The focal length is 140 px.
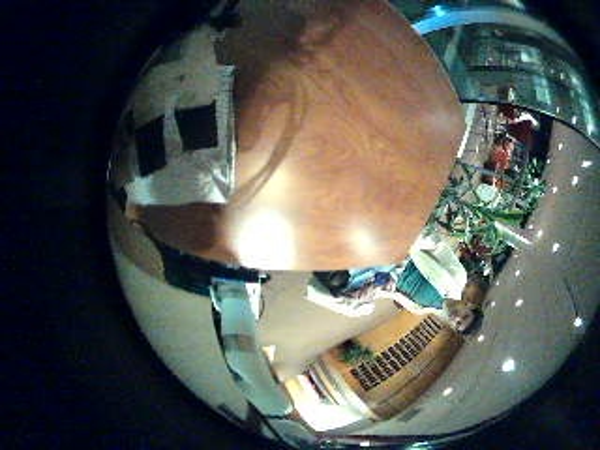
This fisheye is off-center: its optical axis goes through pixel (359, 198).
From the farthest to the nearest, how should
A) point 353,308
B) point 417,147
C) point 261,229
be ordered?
point 353,308
point 417,147
point 261,229

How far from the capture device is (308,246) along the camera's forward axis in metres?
0.255

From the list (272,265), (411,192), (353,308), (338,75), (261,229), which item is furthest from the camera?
(353,308)

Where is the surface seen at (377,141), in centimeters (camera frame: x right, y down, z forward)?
(3.3, -10.6, 25.1)

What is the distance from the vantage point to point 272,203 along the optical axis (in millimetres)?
192

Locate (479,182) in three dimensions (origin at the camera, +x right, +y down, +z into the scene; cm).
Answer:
(306.2, -39.3, 291.9)

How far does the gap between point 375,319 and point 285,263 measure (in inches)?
169.10

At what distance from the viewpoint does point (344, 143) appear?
21.8 centimetres

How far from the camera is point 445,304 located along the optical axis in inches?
26.71

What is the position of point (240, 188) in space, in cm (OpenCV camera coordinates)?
(-16.6, -1.3, 15.9)

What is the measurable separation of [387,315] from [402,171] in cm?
482.5

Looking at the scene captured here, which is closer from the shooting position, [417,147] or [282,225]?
[282,225]

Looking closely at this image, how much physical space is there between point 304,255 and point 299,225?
0.073 metres

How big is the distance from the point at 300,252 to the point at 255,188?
146mm

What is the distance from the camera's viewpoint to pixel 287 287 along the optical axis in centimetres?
116.3

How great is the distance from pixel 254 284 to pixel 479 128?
156.34 inches

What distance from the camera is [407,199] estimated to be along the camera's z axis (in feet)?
1.209

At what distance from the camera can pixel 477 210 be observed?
0.570m

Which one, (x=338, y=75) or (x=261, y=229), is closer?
(x=338, y=75)

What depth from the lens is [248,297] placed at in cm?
25.4

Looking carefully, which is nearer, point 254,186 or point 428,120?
point 254,186

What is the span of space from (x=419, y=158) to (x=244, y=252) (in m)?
0.422

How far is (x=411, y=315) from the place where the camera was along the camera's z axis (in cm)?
379.6
